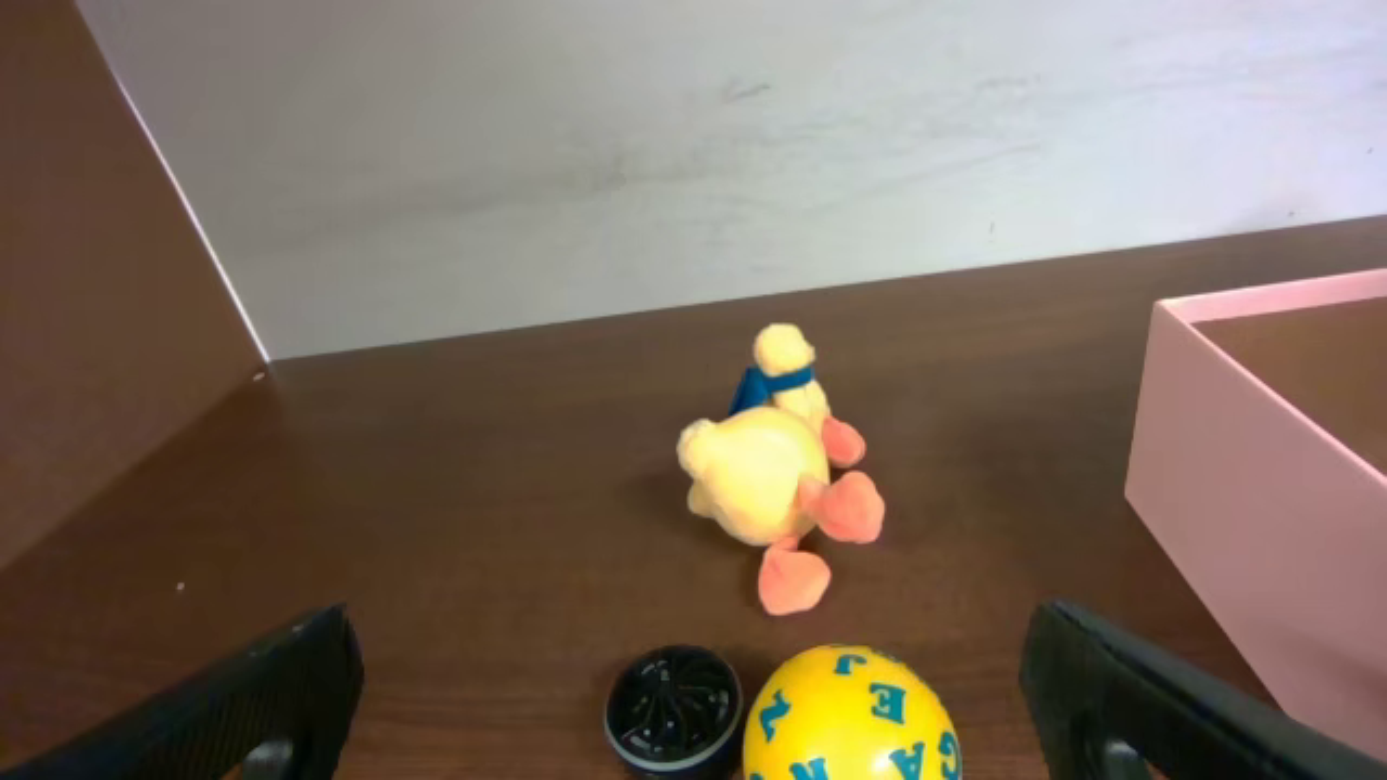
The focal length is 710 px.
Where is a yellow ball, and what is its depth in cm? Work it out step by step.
Pixel: (850, 722)
Endpoints: (750, 712), (945, 712)
Apparent size = 945 - 750 = 195 px
Actual size ≈ 6.0 cm
Depth = focal length * actual size / apparent size = 710 * 6.0 / 195 = 21.8 cm
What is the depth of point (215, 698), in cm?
6.9
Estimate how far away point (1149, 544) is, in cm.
30.8
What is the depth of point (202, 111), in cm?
60.6
